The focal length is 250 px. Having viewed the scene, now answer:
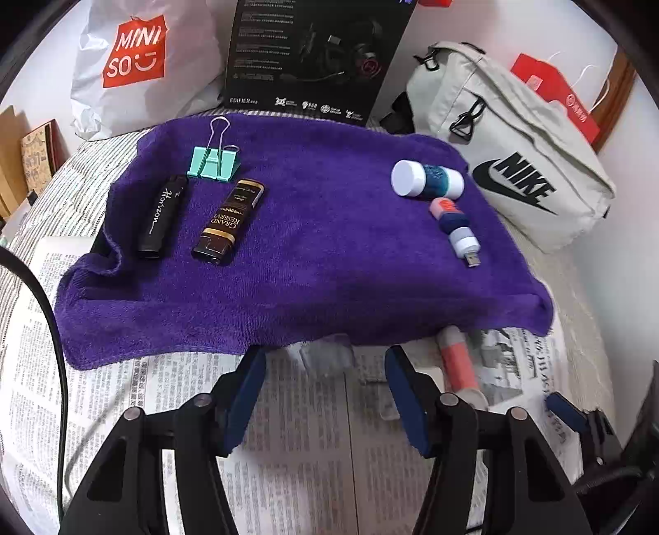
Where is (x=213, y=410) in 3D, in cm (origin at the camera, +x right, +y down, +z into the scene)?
(-3.6, 4.0, 6.8)

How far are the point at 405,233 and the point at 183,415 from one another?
19.6 cm

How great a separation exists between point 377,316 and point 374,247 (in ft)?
0.260

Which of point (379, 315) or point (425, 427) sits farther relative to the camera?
point (379, 315)

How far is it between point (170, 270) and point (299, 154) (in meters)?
0.165

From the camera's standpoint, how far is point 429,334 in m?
0.155

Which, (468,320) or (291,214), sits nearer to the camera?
(468,320)

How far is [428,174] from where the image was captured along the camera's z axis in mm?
208

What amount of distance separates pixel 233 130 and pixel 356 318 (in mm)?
211

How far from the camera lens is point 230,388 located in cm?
8.0

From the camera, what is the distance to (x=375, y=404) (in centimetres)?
13.0

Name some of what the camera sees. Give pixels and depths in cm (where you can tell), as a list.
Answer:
- brown Grand Reserve lighter [229,222]: 15.2 cm
- red paper bag [556,95]
- white-and-blue bottle [426,179]: 20.8 cm
- white Miniso bag [140,62]
- purple towel [330,255]: 17.0 cm
- small USB gadget [455,231]: 19.8 cm

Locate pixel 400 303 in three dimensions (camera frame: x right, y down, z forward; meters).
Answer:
(0.038, 0.009, 0.124)

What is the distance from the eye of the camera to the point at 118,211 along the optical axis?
0.378ft

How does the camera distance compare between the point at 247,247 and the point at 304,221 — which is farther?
the point at 304,221

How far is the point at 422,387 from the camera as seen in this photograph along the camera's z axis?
0.264ft

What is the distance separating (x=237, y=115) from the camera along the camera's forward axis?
0.195 meters

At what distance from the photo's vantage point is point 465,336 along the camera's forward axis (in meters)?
0.168
